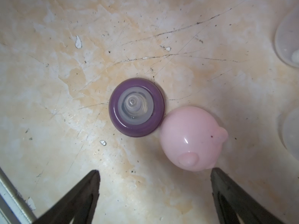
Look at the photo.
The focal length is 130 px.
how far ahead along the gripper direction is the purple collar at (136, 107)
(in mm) 59 millimetres.
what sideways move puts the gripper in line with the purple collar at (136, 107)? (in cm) Left by 2.0 centimetres.
